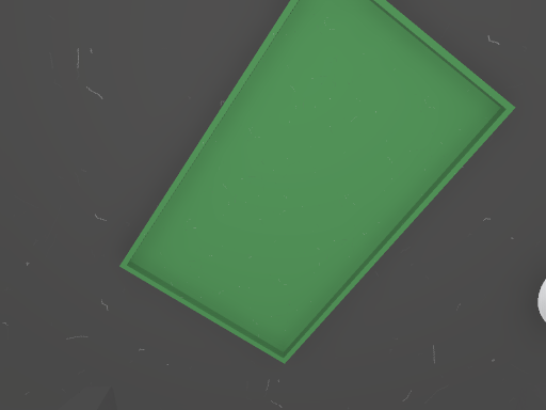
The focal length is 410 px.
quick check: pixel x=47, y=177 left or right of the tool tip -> Left.
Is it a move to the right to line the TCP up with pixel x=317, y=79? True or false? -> True.
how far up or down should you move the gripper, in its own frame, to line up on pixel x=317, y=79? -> 5.9 cm up.
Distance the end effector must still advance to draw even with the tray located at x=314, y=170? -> 26.0 cm.
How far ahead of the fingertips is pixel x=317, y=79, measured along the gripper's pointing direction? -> 26.1 cm.
